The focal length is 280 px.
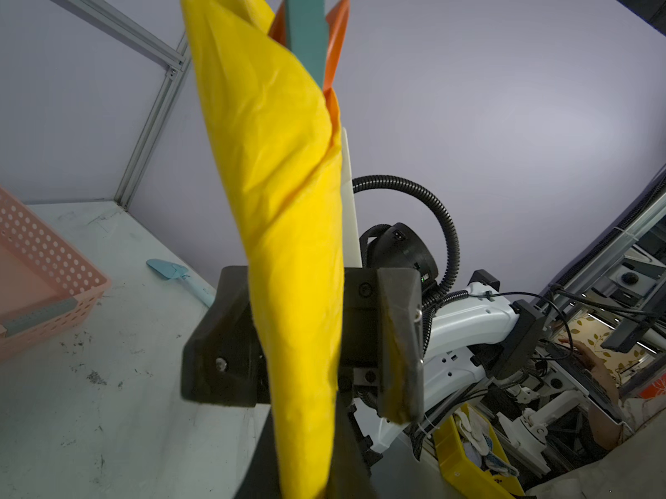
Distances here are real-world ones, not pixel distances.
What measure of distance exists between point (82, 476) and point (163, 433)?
97 millimetres

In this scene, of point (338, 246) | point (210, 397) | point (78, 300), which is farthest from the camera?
point (78, 300)

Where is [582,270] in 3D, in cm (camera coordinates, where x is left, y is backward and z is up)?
(-52.5, -64.5, -4.1)

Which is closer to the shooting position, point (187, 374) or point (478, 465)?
point (187, 374)

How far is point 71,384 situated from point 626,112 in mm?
1039

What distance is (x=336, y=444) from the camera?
0.07m

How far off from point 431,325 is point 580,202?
54.2cm

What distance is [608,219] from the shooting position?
2.098 feet

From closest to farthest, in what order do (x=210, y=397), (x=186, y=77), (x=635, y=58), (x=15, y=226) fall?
(x=210, y=397) < (x=15, y=226) < (x=635, y=58) < (x=186, y=77)

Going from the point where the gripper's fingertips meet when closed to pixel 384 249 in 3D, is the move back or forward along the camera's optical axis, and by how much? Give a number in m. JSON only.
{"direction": "forward", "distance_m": 0.156}

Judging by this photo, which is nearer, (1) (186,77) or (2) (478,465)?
(1) (186,77)

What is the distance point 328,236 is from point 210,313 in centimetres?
6.4

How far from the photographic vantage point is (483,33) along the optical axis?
1.951ft

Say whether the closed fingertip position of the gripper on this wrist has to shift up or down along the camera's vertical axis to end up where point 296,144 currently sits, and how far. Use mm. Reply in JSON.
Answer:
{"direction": "up", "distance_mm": 69}

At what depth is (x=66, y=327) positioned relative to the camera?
15.41 inches

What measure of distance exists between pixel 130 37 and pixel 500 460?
127.8 cm

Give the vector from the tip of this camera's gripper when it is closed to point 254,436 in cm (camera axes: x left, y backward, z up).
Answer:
(12.6, -38.1, -25.0)

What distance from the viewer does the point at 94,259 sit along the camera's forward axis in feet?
1.73

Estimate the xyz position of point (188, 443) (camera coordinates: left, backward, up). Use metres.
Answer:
(0.212, -0.397, -0.266)

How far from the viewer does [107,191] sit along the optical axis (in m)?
0.71

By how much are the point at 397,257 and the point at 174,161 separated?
2.380 ft

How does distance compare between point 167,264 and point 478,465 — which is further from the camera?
point 478,465

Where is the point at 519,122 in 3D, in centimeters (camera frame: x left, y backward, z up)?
(-38.6, -62.1, 24.9)

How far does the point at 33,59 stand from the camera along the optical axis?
422 mm

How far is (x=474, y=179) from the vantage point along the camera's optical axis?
65.6 cm

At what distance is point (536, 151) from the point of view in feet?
2.06

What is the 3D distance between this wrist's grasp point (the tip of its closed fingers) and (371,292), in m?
0.07
